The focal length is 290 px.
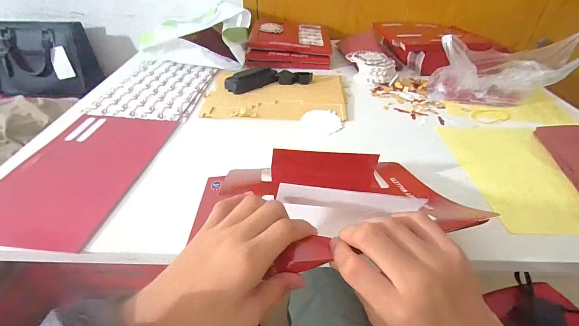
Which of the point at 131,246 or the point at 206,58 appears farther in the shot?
the point at 206,58

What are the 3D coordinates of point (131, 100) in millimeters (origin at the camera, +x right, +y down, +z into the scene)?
(-297, -117, 552)

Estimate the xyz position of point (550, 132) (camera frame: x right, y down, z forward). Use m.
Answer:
(0.399, -0.046, 0.450)

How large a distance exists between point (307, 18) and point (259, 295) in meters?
0.852

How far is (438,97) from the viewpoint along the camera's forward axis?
58.5 centimetres

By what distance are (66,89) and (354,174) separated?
2.988 ft

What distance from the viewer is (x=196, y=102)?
0.548m

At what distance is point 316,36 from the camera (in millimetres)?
723

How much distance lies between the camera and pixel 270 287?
20.1 cm

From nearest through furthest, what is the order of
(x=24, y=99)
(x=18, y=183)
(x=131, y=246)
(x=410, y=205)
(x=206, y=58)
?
(x=410, y=205) < (x=131, y=246) < (x=18, y=183) < (x=206, y=58) < (x=24, y=99)

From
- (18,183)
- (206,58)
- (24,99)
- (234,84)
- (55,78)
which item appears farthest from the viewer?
(55,78)

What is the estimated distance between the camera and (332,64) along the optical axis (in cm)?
72.5

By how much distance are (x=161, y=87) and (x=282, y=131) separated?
28.8 centimetres

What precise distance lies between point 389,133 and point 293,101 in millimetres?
180

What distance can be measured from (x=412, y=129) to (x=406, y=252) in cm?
35.7

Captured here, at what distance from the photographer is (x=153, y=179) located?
39.5 centimetres

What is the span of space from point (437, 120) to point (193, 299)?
0.492 m

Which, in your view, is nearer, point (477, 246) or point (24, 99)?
point (477, 246)

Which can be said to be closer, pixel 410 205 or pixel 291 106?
pixel 410 205

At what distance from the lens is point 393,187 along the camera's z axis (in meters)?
0.337

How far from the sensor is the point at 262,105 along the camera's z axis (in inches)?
21.17

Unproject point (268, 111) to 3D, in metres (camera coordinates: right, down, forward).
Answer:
(-0.038, -0.092, 0.526)

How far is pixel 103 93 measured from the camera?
570 millimetres
